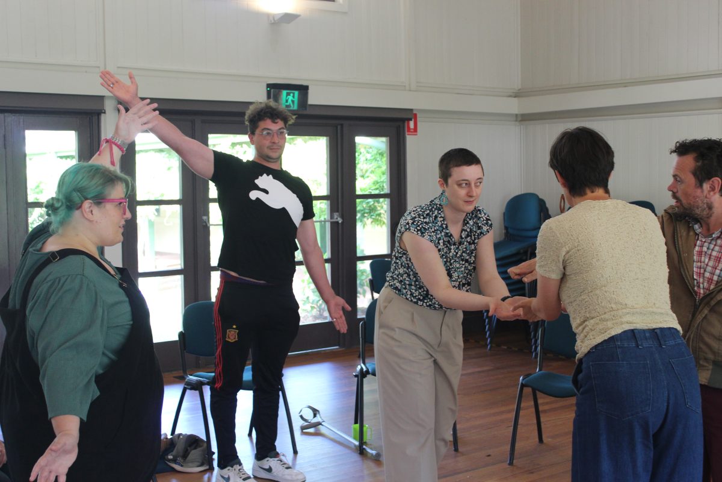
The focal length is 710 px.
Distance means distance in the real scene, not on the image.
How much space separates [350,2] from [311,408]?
382cm

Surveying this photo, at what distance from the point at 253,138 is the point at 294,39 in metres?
3.04

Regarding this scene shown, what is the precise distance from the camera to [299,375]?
5.81m

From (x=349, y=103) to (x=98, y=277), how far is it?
480cm

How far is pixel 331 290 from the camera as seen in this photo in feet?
12.1

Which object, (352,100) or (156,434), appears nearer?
(156,434)

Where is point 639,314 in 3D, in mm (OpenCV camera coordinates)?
(811, 213, 2074)

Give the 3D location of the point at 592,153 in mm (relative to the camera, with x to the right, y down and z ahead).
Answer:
(703, -266, 2164)

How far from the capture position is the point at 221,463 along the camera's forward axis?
138 inches

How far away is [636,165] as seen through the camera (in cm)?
679

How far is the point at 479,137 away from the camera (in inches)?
299

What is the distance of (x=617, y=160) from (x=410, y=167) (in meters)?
2.01

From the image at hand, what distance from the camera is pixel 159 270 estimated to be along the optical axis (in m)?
5.89

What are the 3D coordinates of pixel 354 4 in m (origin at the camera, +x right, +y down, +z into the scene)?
(-0.06, -2.18, 6.59)

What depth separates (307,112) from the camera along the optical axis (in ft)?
20.7

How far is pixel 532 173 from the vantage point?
7.74m

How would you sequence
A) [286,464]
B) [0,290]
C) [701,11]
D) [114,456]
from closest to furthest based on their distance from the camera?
[114,456] < [286,464] < [0,290] < [701,11]

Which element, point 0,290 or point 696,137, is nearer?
point 0,290

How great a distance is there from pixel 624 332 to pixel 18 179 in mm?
4659

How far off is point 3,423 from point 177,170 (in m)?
4.11

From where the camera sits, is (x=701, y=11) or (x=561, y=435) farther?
(x=701, y=11)

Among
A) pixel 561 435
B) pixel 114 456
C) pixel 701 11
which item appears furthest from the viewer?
pixel 701 11

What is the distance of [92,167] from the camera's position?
2053 millimetres
